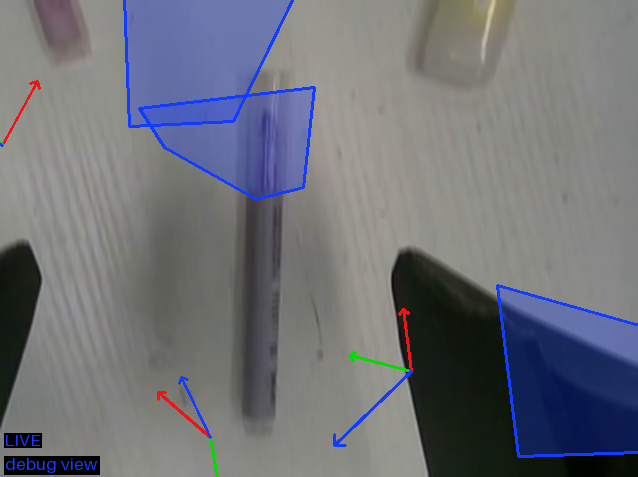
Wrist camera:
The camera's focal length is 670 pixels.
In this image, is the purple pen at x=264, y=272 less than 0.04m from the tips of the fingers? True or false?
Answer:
false
